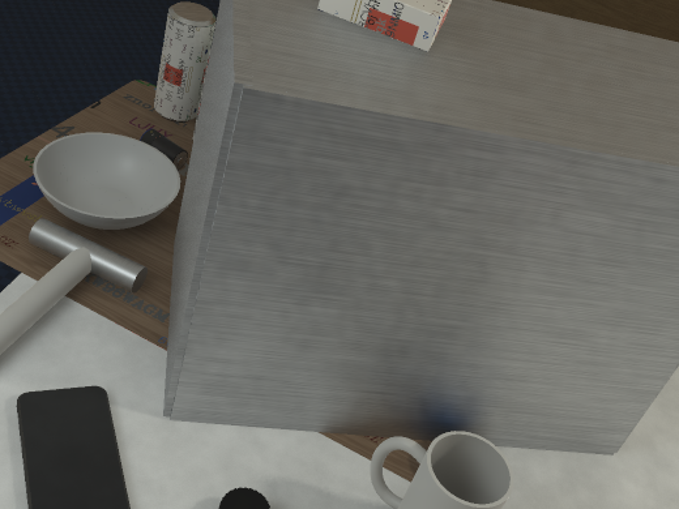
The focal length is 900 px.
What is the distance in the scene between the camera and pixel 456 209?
2.080 feet

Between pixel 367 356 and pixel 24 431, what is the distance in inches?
10.60

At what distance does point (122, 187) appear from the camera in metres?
0.959

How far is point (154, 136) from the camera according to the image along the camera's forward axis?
100.8 centimetres

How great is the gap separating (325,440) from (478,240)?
0.779 feet

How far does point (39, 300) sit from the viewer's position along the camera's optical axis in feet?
2.571

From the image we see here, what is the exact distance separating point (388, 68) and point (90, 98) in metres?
2.310

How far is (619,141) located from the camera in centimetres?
63.4

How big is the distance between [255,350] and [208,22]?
0.460m

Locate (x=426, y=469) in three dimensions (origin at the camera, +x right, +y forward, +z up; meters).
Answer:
(0.062, 0.646, -0.154)

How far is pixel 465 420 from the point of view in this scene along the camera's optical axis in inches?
31.20

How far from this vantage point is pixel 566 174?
0.623 metres

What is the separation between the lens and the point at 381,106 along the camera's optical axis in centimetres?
58.2

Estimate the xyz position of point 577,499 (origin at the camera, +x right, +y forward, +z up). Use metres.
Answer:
(0.212, 0.798, -0.218)

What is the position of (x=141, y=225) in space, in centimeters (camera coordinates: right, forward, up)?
(-20.1, 92.8, 3.0)

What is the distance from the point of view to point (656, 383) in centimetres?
78.5
